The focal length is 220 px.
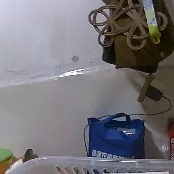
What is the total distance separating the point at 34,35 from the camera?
1.096 meters

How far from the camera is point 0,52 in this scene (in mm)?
1144

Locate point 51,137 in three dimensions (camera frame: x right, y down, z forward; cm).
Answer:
(-18.3, 24.8, 111.1)

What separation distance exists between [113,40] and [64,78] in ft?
1.186

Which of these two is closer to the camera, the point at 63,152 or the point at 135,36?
the point at 135,36

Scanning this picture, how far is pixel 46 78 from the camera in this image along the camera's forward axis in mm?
1094

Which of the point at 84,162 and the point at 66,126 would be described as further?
the point at 66,126

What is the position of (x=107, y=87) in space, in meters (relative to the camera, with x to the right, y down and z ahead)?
(0.094, 0.001, 1.032)

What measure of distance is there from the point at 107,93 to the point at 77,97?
0.145m

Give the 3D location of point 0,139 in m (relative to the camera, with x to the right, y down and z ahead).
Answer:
(-0.498, 0.271, 1.182)

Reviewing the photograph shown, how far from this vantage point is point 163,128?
0.990 m

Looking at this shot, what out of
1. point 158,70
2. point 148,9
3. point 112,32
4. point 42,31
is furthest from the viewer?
point 42,31

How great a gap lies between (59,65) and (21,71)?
0.207m

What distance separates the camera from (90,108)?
1057mm

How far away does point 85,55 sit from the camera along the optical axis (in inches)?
41.25

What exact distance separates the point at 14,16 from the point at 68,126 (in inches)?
25.28

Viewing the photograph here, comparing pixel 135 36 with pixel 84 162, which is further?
pixel 135 36

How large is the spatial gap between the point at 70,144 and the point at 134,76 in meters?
0.455

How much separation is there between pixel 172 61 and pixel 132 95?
241 millimetres

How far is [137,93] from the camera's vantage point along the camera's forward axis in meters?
1.004

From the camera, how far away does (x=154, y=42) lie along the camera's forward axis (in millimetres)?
722

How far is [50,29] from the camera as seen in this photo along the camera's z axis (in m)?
1.075

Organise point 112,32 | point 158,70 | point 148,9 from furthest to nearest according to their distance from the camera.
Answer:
1. point 158,70
2. point 112,32
3. point 148,9
